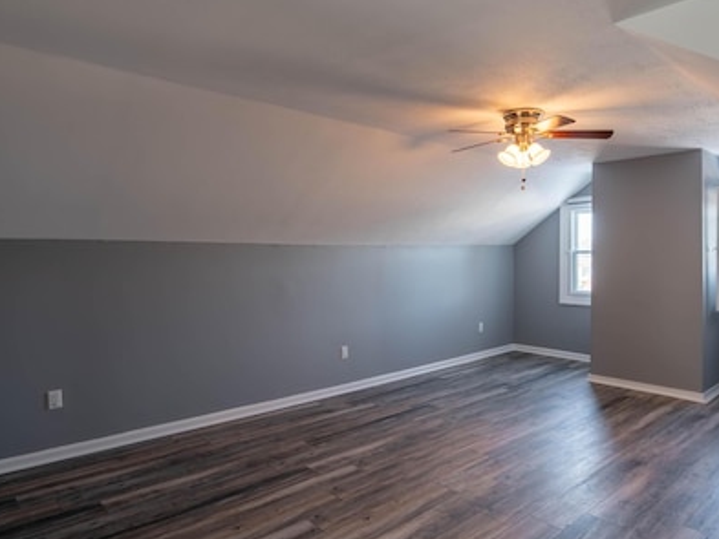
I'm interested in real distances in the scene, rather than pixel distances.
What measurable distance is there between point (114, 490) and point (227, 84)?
2.58 m

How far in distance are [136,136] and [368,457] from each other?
2630 mm

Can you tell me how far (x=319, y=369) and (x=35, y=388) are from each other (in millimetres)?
2344

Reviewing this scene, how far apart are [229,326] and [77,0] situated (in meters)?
2.92

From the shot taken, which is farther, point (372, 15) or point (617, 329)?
point (617, 329)

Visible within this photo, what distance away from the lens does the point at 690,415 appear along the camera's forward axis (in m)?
4.15

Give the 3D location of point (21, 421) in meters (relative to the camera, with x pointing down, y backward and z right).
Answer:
(1.06, -3.65, -2.32)

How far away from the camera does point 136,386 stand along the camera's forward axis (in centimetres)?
408

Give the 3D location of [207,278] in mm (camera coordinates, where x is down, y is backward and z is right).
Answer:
(88, -4458, -1286)

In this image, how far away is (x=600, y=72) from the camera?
8.58 feet

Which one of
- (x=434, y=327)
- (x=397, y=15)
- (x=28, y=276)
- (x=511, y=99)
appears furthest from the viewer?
(x=434, y=327)

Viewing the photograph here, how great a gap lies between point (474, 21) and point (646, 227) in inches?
147

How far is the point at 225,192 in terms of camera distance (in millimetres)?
3975

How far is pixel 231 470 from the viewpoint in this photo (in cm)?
347

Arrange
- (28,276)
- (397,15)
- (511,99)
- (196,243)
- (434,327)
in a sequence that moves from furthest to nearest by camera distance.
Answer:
(434,327), (196,243), (28,276), (511,99), (397,15)

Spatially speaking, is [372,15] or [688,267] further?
[688,267]

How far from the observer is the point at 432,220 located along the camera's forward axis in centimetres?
552

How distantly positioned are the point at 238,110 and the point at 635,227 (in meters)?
3.98

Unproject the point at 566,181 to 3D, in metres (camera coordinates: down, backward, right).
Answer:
(-1.04, -5.84, 2.47)

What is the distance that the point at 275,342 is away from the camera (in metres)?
4.80

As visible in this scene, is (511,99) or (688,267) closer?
(511,99)

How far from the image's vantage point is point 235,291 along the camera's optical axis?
460 centimetres

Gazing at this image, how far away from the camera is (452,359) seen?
20.8ft
